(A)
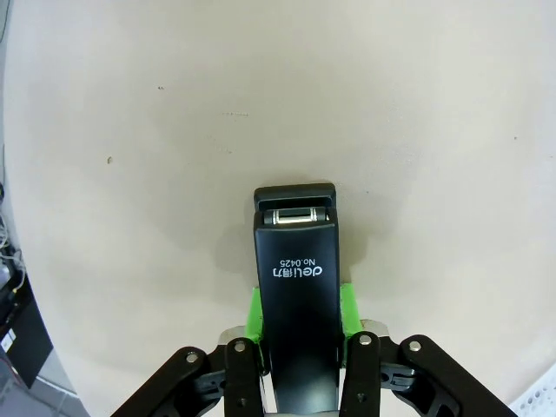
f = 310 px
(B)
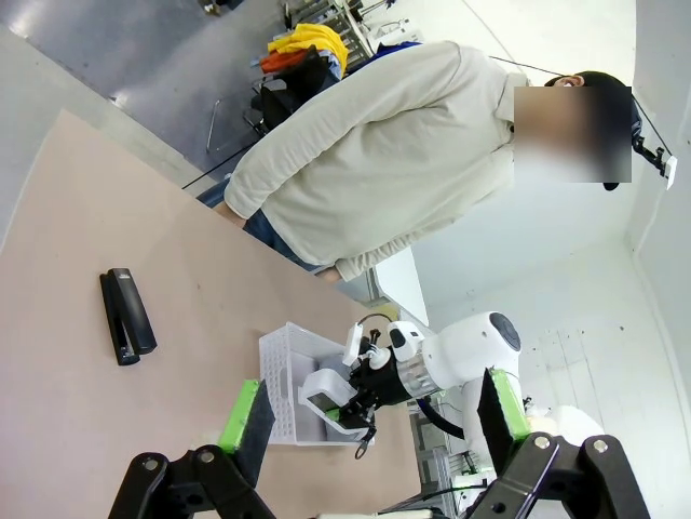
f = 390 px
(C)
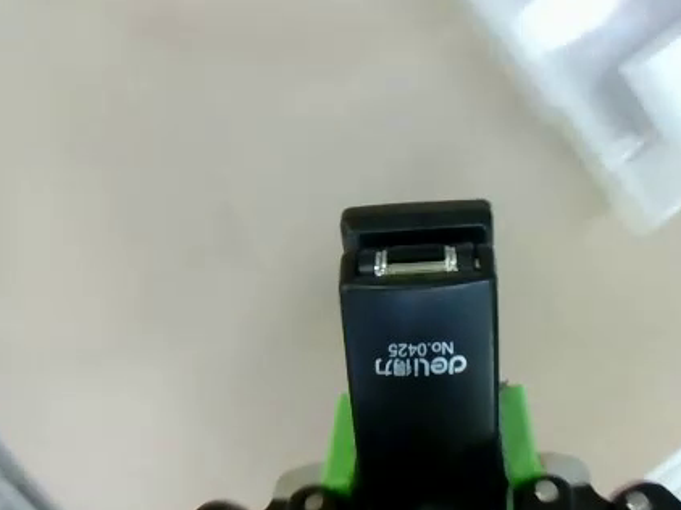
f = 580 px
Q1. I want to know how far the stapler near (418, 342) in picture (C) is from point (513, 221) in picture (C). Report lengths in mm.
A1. 236

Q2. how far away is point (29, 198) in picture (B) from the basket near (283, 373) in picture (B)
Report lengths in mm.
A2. 490

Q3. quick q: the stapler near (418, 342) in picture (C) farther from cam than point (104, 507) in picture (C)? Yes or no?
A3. no

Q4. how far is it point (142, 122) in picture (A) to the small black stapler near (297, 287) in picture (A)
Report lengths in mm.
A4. 93

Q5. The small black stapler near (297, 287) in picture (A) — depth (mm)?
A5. 110

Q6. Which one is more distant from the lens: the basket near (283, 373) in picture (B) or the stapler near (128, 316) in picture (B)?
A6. basket

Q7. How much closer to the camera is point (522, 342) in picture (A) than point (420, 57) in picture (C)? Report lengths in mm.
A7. 117

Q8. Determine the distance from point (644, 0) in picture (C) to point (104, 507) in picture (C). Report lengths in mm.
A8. 525

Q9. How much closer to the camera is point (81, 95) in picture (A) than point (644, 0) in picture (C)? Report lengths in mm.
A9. 169

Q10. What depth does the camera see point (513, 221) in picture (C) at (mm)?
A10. 323

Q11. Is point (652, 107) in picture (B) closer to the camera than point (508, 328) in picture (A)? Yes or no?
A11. no

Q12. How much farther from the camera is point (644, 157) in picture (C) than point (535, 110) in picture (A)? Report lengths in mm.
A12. 195

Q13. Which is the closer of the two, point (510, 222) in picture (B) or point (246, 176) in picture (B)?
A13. point (246, 176) in picture (B)

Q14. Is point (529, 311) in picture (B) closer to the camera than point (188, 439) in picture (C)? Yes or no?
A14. no

